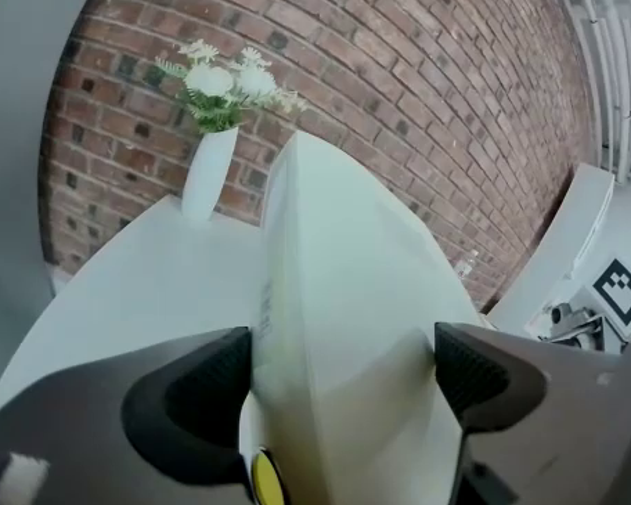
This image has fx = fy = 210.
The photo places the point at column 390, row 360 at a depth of 9.0cm.
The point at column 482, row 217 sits 70.8cm from the camera.
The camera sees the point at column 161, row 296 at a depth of 24.8cm.
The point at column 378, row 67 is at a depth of 36.4cm.
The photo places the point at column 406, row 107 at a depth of 42.8cm.
